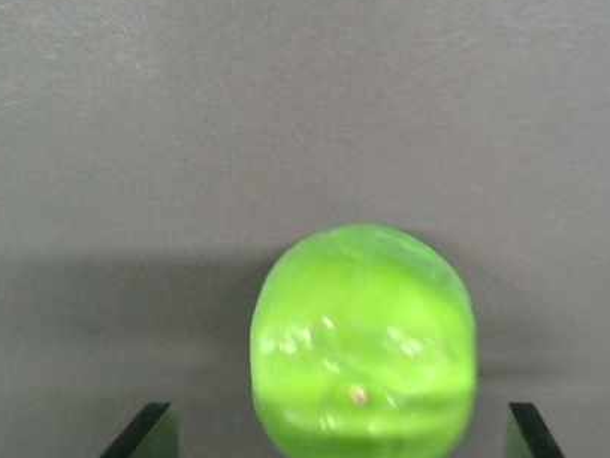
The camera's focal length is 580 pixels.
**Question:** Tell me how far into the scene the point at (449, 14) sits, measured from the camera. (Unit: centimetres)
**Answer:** 19.6

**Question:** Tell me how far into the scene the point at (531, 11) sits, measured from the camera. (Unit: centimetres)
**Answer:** 19.2

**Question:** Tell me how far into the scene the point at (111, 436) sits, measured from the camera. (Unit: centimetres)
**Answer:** 23.3

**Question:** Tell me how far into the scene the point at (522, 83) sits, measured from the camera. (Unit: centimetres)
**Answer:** 19.6

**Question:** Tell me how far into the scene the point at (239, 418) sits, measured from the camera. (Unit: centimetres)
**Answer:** 22.6

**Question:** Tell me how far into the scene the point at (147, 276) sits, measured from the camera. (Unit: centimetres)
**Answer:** 22.2

